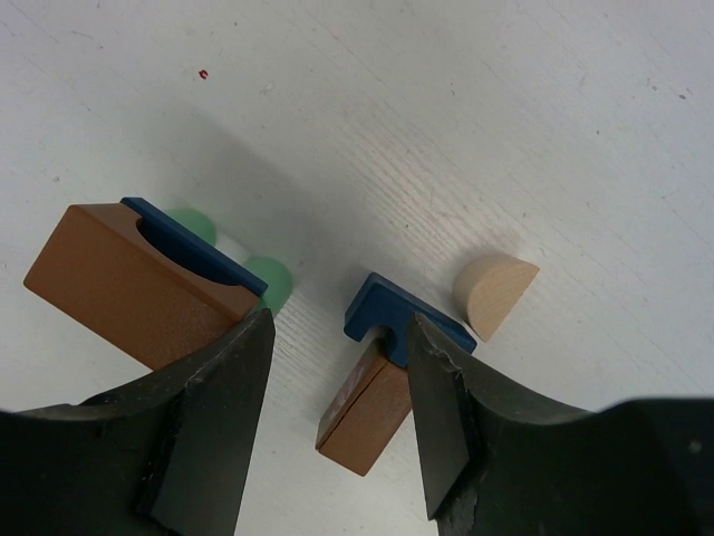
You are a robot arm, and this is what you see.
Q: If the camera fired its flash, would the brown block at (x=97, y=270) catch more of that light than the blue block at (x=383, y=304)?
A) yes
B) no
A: A
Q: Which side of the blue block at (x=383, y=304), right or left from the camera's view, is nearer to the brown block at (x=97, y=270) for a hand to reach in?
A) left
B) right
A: A
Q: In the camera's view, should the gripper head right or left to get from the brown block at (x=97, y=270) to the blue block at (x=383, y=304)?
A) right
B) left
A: A
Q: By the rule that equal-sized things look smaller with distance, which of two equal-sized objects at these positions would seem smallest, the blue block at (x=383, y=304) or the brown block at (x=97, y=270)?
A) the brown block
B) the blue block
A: B
